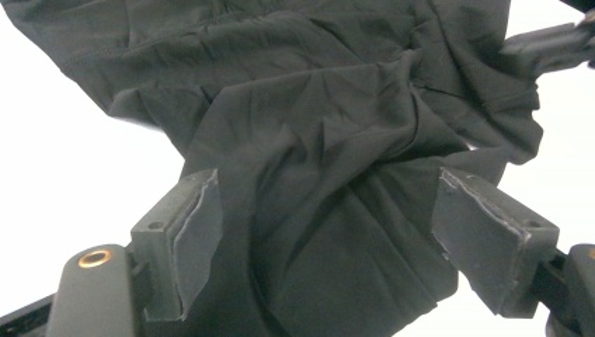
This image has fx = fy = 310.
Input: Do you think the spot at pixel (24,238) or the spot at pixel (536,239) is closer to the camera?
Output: the spot at pixel (536,239)
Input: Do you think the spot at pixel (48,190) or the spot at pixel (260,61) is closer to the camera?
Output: the spot at pixel (48,190)
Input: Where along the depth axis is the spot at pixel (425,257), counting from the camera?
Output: around 6.3 in
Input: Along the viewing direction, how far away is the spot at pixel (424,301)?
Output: around 5.7 in
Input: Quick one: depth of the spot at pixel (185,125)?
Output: around 6.5 in
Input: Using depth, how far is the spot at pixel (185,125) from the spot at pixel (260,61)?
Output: around 3.0 in
